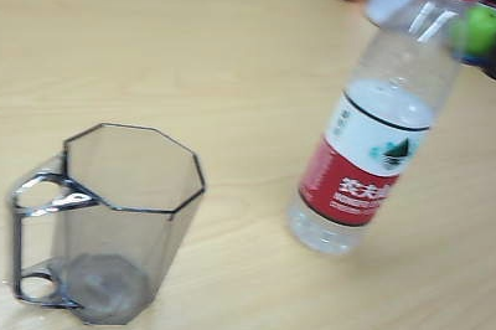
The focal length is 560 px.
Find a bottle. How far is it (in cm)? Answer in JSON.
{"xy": [397, 89], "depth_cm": 38.2}
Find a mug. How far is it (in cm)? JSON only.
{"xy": [133, 185], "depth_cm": 35.4}
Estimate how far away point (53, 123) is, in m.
0.512
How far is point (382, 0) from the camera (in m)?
0.992
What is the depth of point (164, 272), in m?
0.353
